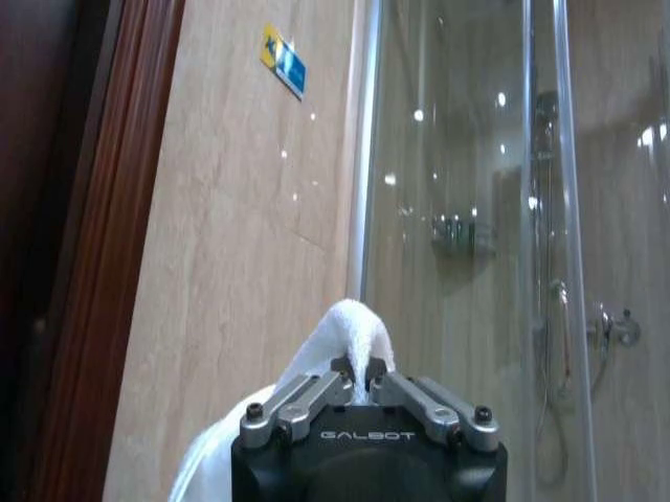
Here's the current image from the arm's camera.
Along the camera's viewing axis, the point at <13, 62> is 39.2 centimetres out.
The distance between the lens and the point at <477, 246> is 74.1 centimetres.
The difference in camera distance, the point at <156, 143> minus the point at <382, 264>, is -40.8 centimetres.
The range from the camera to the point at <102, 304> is 38.4 centimetres.
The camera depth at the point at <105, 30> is 42.5 centimetres.
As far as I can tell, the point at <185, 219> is 49.1 centimetres from the camera.
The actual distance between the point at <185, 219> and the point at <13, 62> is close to 22.4 centimetres.
